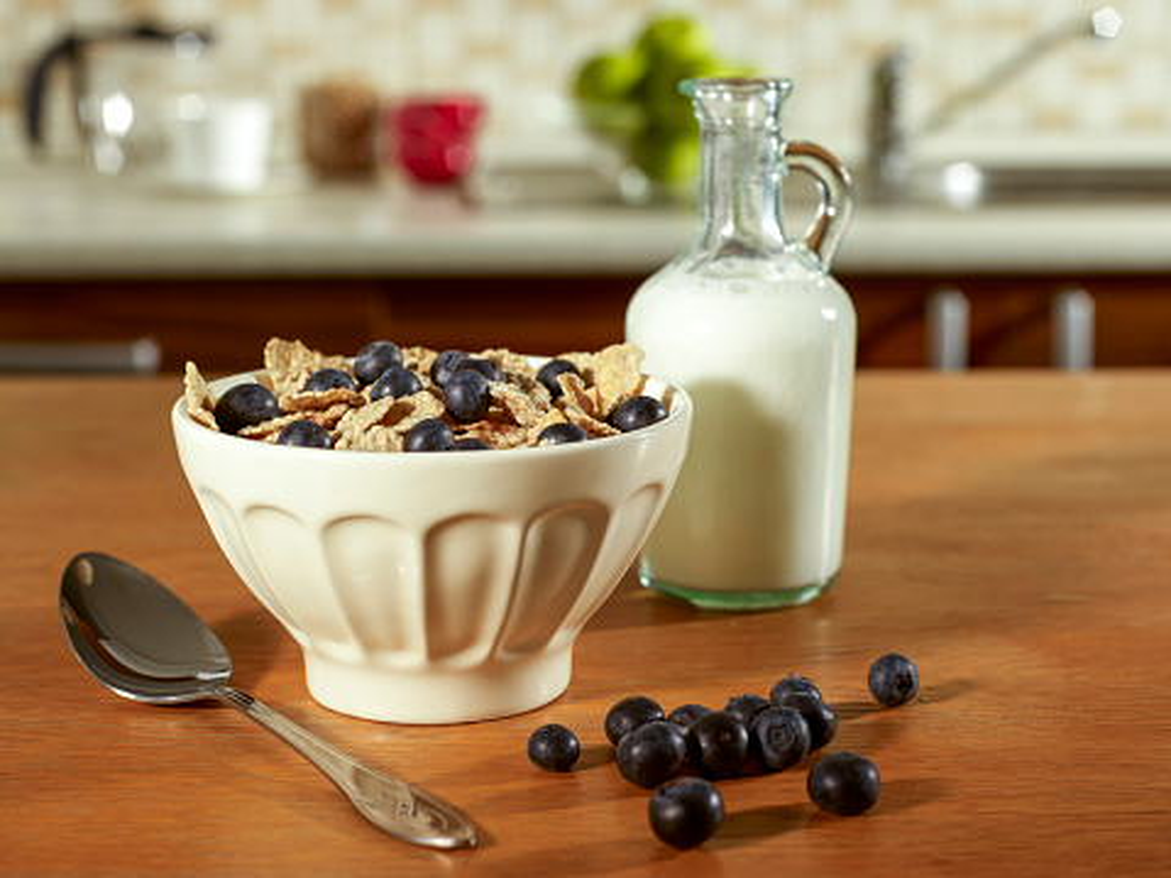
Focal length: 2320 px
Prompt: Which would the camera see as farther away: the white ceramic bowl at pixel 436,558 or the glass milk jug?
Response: The glass milk jug

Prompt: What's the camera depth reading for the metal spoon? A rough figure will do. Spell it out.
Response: Sixty-five centimetres

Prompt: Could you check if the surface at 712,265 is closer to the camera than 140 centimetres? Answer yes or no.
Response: Yes

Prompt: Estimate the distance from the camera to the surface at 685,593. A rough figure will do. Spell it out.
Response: Seventy-two centimetres

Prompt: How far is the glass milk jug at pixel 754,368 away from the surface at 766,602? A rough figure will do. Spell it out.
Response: Seven centimetres

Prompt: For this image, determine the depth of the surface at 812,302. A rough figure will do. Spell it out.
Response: Seventy-one centimetres

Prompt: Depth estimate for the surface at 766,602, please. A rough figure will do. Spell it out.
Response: Seventy-two centimetres

